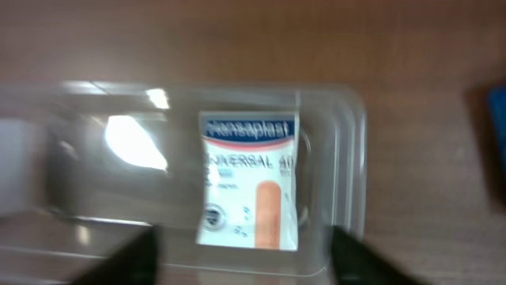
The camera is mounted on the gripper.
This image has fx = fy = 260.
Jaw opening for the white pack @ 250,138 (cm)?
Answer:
About 7.1 centimeters.
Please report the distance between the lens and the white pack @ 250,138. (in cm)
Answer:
About 20.1 centimeters.
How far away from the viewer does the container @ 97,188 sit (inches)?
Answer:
About 10.3 inches.
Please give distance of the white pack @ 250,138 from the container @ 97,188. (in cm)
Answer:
About 17.5 centimeters.
